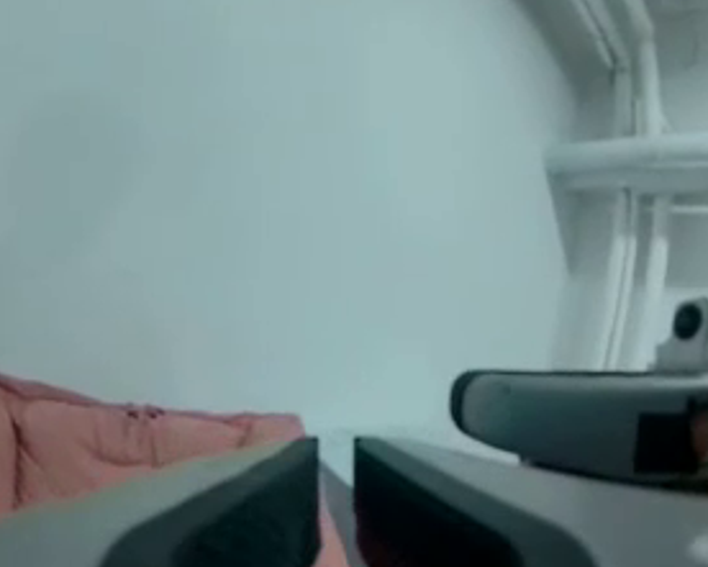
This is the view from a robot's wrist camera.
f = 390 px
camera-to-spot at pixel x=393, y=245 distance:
121 cm
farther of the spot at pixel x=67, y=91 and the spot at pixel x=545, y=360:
The spot at pixel x=545, y=360
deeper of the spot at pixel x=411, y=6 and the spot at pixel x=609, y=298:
The spot at pixel x=609, y=298
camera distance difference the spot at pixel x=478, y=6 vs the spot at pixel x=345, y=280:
30 cm
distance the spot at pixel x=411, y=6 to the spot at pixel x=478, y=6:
47 cm
